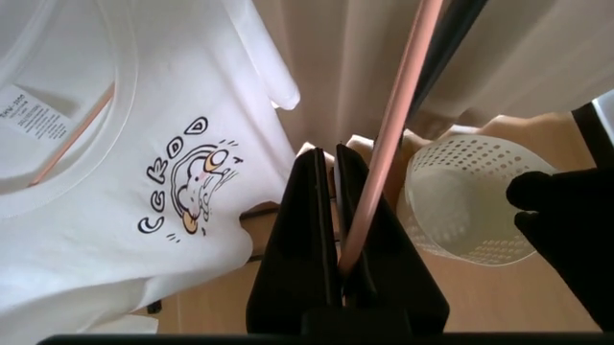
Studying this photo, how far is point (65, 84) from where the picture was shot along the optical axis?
23.9cm

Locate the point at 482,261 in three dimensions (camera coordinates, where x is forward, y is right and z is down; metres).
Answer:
(0.899, 0.509, 0.255)

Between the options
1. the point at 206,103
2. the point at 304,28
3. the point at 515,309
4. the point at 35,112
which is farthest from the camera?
the point at 515,309

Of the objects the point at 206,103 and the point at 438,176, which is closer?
the point at 206,103

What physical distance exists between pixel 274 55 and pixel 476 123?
1.062m

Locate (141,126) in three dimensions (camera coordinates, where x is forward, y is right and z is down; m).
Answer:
(0.323, -0.169, -0.048)

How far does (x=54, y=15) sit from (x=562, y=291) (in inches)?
59.24

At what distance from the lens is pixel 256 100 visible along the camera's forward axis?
1.572ft

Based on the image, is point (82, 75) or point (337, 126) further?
point (337, 126)

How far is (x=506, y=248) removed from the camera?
3.083 feet

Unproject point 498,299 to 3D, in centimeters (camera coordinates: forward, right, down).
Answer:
(111.1, 68.9, 45.3)

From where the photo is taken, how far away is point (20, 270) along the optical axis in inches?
11.21

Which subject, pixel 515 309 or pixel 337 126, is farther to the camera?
pixel 515 309

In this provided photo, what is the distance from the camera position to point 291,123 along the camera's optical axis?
91.9cm

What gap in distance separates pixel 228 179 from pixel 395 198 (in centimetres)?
78.3

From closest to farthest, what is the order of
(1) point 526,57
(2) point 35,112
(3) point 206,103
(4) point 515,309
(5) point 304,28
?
1. (2) point 35,112
2. (3) point 206,103
3. (5) point 304,28
4. (1) point 526,57
5. (4) point 515,309

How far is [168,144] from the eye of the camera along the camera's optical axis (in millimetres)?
386

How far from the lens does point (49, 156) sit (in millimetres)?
252

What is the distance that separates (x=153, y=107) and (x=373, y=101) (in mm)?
731

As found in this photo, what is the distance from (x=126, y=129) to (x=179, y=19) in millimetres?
118

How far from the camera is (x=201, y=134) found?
43.1 centimetres

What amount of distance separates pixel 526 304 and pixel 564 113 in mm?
812

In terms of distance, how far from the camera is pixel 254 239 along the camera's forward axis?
1.174m
